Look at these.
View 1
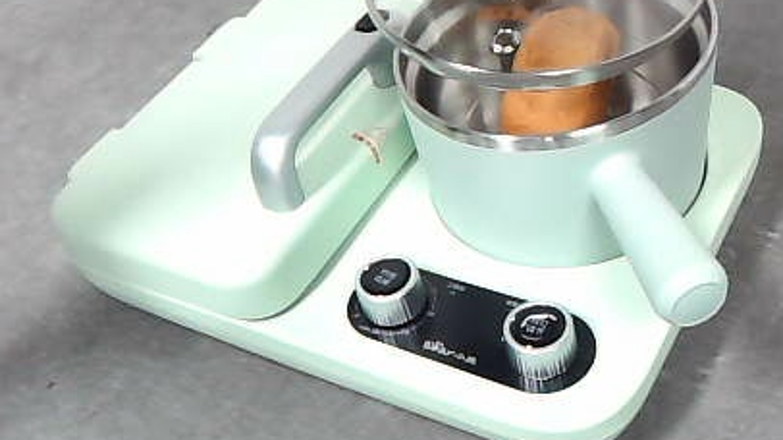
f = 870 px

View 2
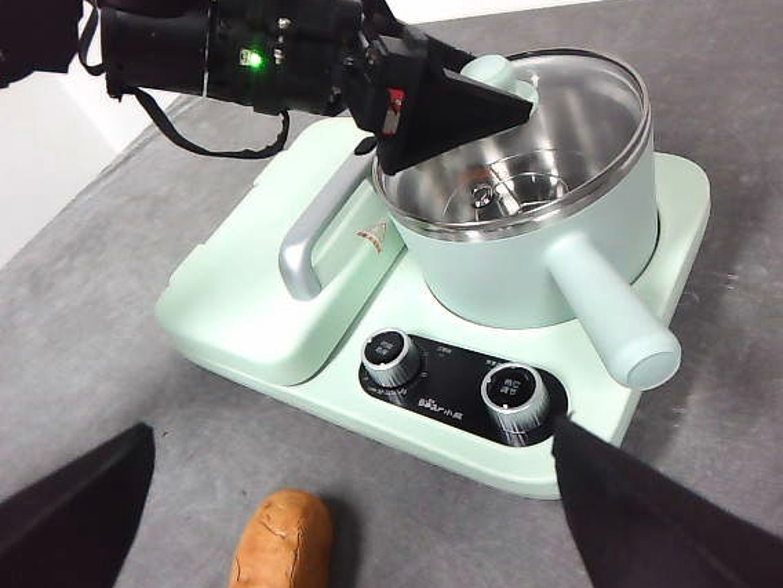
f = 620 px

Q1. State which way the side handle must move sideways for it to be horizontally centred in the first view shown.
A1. left

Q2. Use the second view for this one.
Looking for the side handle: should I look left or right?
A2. right

